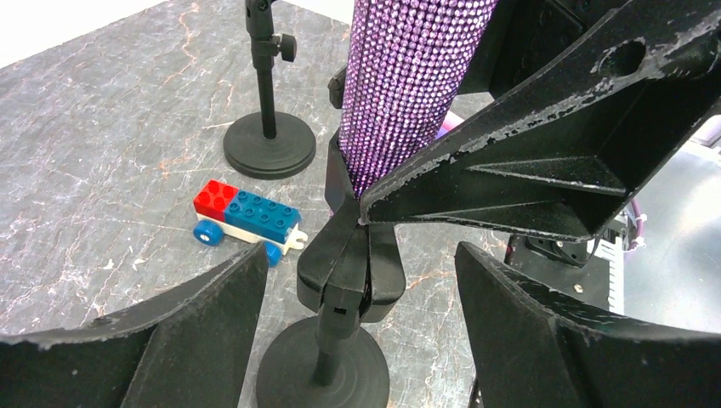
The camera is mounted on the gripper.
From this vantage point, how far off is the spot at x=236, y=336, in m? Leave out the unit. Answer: 0.111
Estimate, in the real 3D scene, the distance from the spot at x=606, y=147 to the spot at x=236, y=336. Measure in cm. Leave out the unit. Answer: 12.7
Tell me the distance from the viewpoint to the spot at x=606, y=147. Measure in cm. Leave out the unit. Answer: 11.2
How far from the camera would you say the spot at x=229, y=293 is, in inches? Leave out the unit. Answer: 4.2
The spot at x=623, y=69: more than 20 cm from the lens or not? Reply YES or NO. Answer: NO.
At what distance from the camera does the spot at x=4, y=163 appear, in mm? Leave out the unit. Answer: 397
